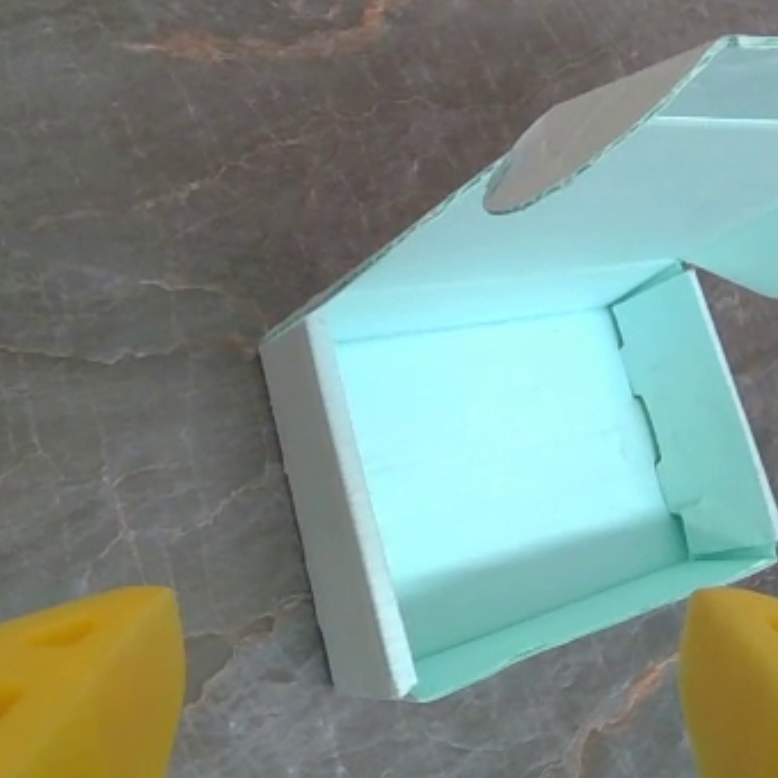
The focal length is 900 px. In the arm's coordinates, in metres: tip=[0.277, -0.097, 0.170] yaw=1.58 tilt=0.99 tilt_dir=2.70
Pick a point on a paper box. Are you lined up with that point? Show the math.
Paper box: pixel (518, 451)
Going straight down, the gripper lands at: (82, 657)
Offset right in the image ≈ 0.134 m
Offset up in the image ≈ 0.066 m
Image right, in the arm's axes = (cos(yaw), sin(yaw)) = (cos(1.58), sin(1.58)) = (-0.009, 1.000)
Image up, in the arm's axes = (-sin(yaw), cos(yaw)) = (-1.000, -0.009)
Move = offset right × image right + offset up × image up = 0.134 × (-0.009, 1.000) + 0.066 × (-1.000, -0.009) = (-0.067, 0.133) m
New position = tip + move = (0.277, -0.097) + (-0.067, 0.133) = (0.210, 0.036) m
Length of the move = √((-0.067)² + 0.133²) = 0.149 m
Lined up (within 0.02 m)? 0.149 ≥ 0.02, so no
